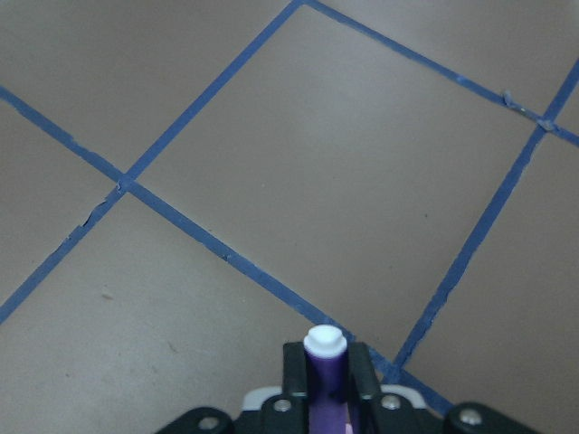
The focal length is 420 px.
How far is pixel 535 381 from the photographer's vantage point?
27.5cm

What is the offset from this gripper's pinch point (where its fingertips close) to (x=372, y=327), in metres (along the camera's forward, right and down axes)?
(0.127, 0.042, 0.018)

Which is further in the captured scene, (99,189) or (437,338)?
(99,189)

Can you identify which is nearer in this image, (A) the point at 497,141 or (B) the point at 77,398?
(B) the point at 77,398

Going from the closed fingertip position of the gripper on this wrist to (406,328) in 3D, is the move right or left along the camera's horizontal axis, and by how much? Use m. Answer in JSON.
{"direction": "right", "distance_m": 0.066}

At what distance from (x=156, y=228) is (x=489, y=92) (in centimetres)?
29.5

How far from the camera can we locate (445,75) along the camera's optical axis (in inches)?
14.22

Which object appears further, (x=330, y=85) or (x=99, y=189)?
(x=330, y=85)

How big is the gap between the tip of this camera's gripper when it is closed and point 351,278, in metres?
0.143

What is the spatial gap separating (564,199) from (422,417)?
0.926 feet

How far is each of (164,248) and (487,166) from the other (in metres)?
0.257

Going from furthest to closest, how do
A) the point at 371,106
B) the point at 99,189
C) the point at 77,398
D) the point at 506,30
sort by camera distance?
the point at 506,30 > the point at 371,106 > the point at 99,189 > the point at 77,398

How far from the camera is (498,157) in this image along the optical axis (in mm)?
333

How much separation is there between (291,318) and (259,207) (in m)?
0.087

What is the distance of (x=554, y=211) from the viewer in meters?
0.316

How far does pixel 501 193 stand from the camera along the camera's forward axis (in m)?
0.322

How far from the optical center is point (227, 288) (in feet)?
0.978

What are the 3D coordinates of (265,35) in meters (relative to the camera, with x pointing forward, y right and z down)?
(0.379, -0.025, -0.164)

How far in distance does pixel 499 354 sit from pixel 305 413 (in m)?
0.218

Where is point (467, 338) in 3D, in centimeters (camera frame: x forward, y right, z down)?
(28.5, 11.8, 8.3)

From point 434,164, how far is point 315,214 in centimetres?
10.4

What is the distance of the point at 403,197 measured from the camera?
32.2 cm

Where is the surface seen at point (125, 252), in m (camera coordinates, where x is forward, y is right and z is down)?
(0.308, -0.124, 0.027)

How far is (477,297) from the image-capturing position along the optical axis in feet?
0.966

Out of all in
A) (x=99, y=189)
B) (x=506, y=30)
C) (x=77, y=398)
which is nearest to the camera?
(x=77, y=398)

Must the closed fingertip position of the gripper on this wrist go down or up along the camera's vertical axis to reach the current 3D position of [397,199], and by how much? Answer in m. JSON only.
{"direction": "up", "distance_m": 0.072}

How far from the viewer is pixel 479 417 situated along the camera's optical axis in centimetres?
10.5
